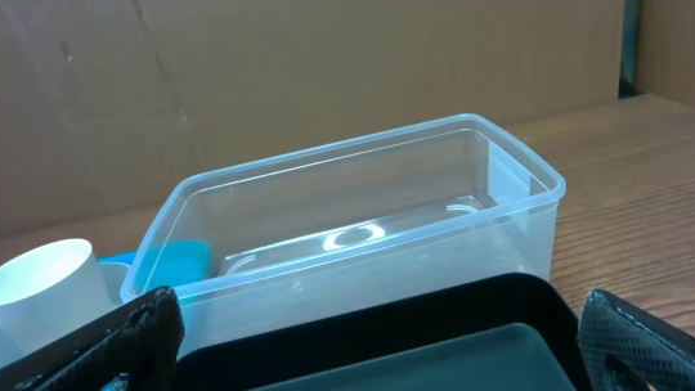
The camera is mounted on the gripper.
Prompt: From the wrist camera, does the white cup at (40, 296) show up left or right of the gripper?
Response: left

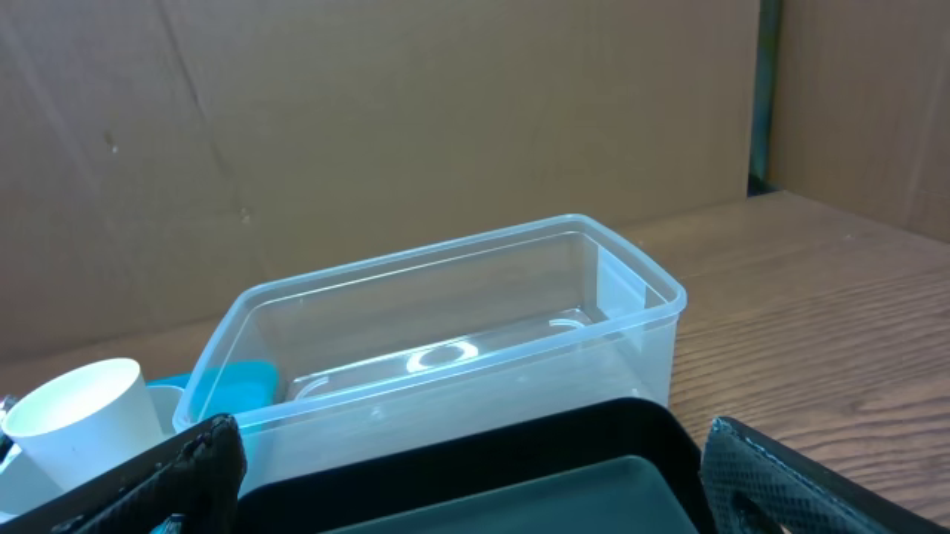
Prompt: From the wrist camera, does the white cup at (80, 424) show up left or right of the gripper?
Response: left

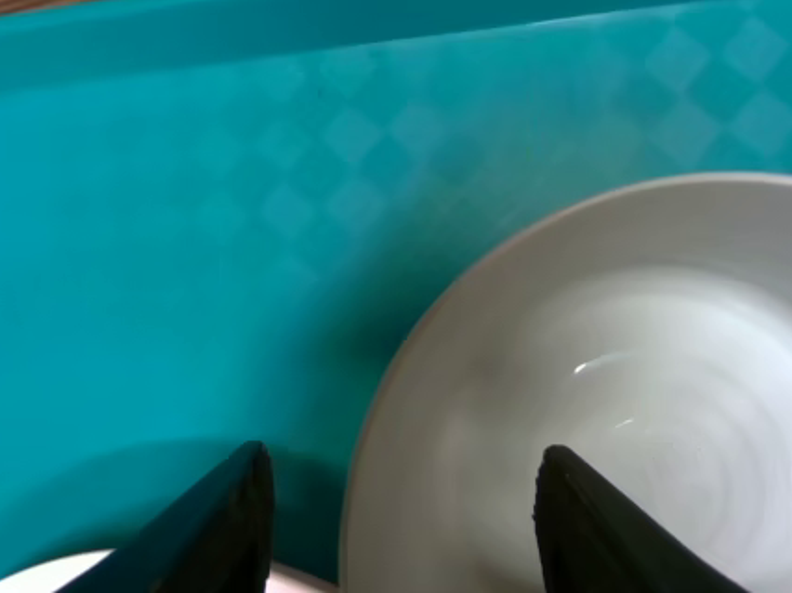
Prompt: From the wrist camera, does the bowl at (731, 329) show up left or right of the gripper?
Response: right

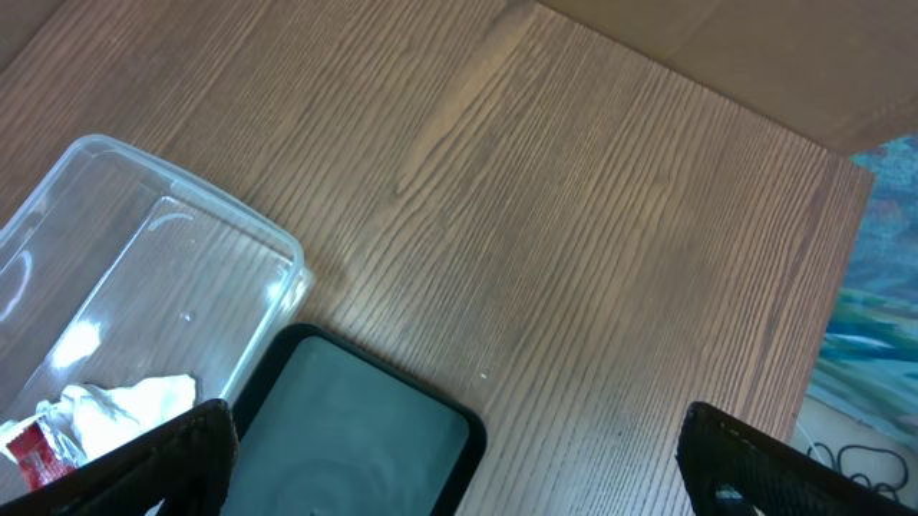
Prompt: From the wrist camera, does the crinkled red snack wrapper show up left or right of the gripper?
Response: left

